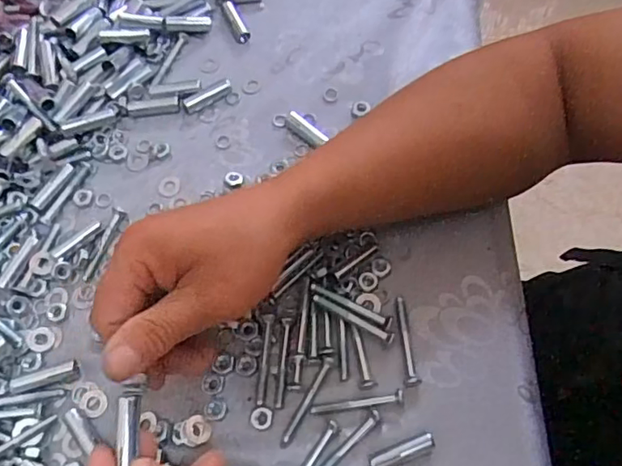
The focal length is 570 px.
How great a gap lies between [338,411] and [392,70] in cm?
26.1

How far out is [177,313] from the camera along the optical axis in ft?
0.925

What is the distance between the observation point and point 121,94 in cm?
44.8

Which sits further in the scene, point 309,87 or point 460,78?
point 309,87

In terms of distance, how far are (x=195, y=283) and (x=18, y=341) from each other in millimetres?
163

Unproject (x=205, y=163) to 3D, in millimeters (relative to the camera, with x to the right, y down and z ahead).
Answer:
(-79, -52, 426)

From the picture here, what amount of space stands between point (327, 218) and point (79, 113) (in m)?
0.227

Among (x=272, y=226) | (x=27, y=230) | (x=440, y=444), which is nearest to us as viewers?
(x=272, y=226)

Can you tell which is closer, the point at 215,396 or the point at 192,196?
the point at 215,396

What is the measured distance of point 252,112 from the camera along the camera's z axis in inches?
17.44

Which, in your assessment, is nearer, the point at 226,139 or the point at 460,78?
the point at 460,78

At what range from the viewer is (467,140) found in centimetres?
35.4

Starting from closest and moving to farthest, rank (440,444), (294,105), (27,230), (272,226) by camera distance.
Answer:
(272,226), (440,444), (27,230), (294,105)

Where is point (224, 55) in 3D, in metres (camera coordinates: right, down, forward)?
(-0.071, -0.146, 0.470)

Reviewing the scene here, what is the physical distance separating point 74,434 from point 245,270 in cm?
15.9

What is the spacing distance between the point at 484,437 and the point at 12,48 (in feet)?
1.465

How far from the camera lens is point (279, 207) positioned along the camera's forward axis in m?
0.310

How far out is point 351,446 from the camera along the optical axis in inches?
13.22

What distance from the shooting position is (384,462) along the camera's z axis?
0.326 m

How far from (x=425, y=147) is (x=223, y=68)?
0.198m

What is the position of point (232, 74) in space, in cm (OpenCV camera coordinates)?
(-6.3, -12.7, 45.8)

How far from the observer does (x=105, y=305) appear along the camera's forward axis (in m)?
0.286

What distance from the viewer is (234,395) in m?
0.354
